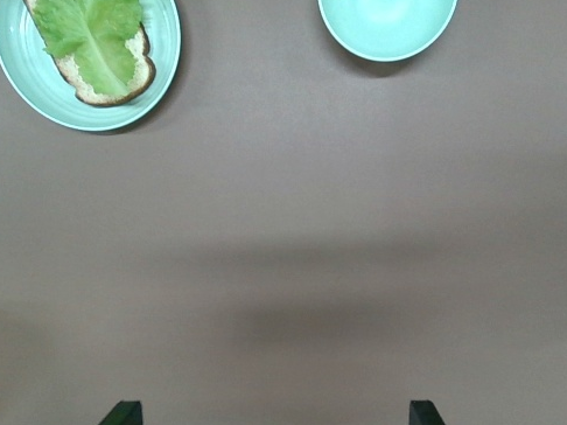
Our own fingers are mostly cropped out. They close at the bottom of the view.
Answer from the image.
Right now, the pale green bowl seen at 386,4 is 44.6 centimetres from the gripper tips.
